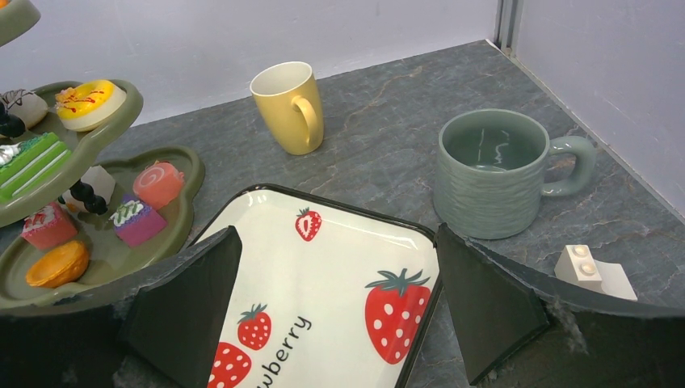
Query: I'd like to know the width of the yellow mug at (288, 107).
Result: I'd estimate 7.6 cm.
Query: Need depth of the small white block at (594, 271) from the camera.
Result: Roughly 25.1 cm from the viewpoint.
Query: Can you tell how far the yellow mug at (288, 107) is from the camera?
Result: It's 41.1 cm away.
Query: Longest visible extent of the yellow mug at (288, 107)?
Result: Looks like 12.2 cm.
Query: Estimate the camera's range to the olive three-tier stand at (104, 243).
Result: Its depth is about 43.1 cm.
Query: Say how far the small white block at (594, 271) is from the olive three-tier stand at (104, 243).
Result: It comes to 51.1 cm.
